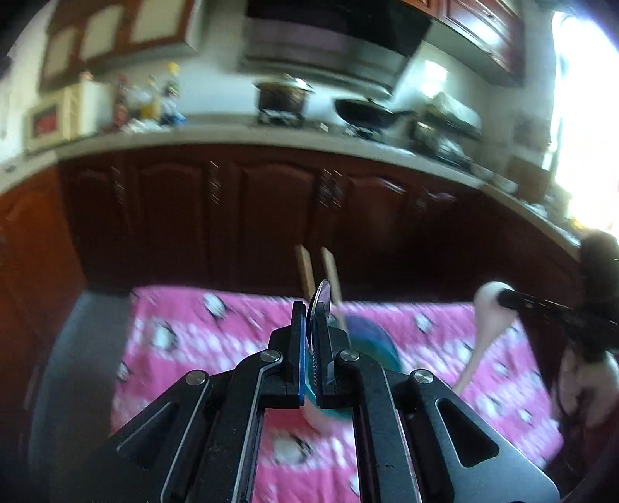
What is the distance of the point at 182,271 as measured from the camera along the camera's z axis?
93.3cm

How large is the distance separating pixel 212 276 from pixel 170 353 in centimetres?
70.8

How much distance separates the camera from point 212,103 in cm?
102.7

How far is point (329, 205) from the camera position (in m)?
0.893

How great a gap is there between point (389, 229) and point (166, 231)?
929 millimetres

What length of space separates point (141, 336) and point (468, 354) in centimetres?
63.1

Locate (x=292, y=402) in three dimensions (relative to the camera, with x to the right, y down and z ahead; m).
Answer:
(-0.004, 0.049, 0.067)

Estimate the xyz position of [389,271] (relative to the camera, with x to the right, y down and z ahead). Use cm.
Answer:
(41.7, 9.2, 114.0)

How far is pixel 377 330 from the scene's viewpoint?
0.887 feet

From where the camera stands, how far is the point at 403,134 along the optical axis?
51.54 inches

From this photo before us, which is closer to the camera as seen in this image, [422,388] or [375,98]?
[422,388]

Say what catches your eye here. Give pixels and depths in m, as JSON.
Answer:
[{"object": "white spoon", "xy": [485, 329], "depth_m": 0.182}]

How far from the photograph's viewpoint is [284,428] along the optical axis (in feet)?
0.855

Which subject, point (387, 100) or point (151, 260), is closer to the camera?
point (151, 260)

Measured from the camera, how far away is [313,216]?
90.9cm

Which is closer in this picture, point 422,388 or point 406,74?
point 422,388

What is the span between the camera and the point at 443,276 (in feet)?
3.990

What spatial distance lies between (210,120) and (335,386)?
48.91 inches
